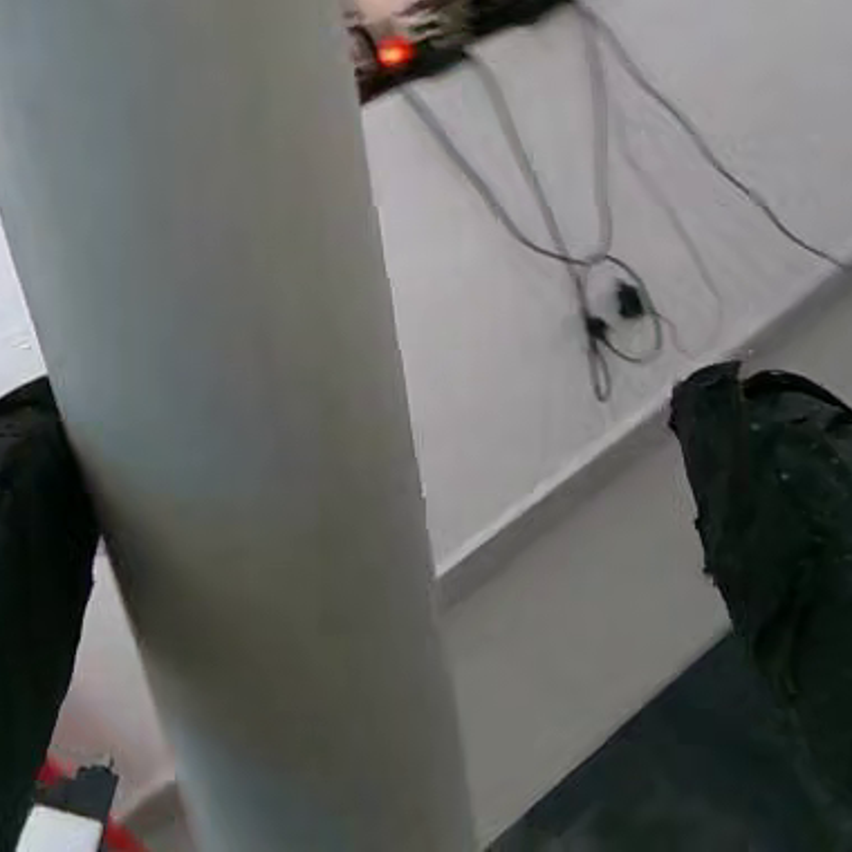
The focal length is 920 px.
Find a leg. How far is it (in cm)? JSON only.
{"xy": [184, 339], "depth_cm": 7.4}
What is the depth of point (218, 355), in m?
0.075
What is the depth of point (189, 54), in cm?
6.7
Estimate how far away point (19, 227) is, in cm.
7.3
